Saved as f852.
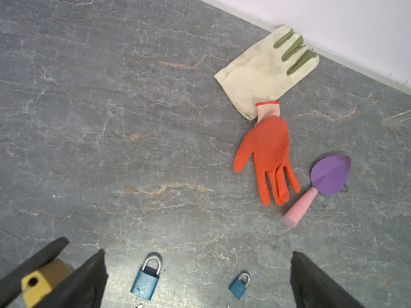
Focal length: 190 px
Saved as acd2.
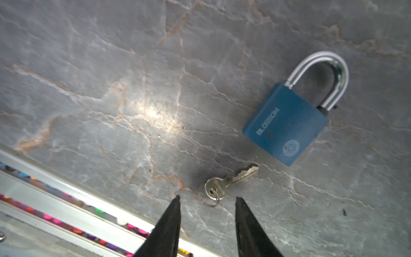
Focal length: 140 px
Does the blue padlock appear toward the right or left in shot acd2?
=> Right
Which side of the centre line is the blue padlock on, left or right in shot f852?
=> Left
